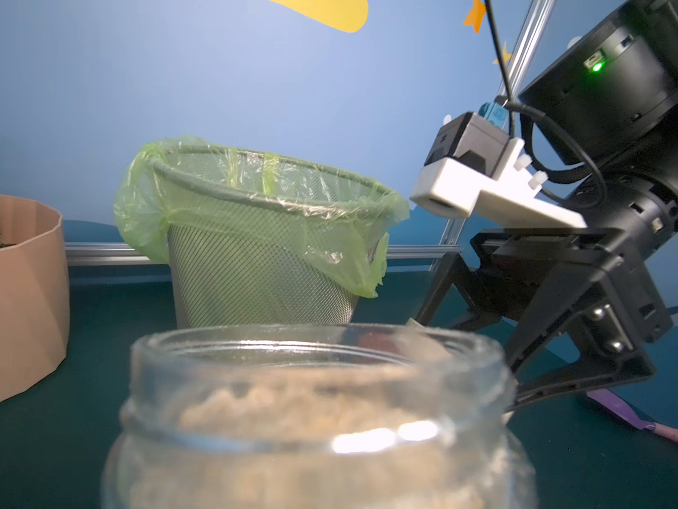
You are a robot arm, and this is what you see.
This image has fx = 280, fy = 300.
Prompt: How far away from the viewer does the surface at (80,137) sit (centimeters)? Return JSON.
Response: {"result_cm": 41.4}

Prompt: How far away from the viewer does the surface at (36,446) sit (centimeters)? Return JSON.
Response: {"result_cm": 24.2}

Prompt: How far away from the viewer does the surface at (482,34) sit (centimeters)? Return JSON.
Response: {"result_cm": 70.5}

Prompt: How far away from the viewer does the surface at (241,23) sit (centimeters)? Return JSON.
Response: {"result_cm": 46.9}

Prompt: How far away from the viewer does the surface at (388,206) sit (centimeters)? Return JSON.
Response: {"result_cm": 24.2}

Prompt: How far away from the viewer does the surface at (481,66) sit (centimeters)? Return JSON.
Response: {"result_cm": 73.8}

